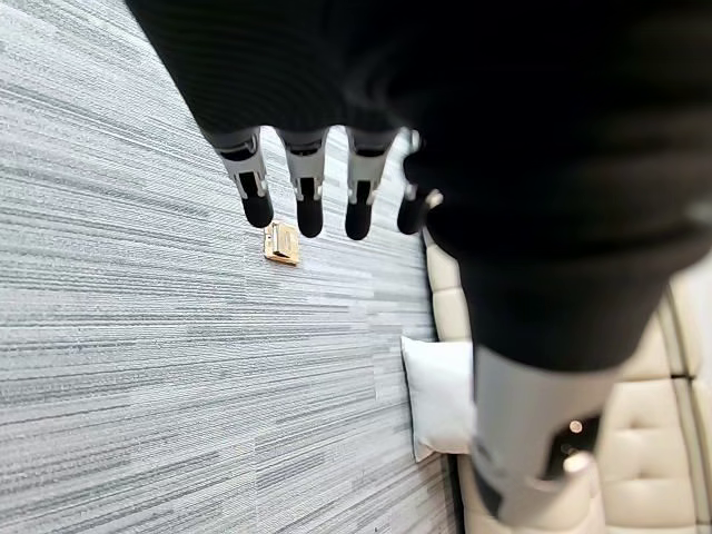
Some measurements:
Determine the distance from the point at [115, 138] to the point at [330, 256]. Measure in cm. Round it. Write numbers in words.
Fifty-six centimetres.
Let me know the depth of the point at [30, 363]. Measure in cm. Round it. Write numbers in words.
Fifty-one centimetres.
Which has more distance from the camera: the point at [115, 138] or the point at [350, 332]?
The point at [350, 332].
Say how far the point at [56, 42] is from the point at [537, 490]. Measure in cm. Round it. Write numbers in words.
Ninety centimetres.
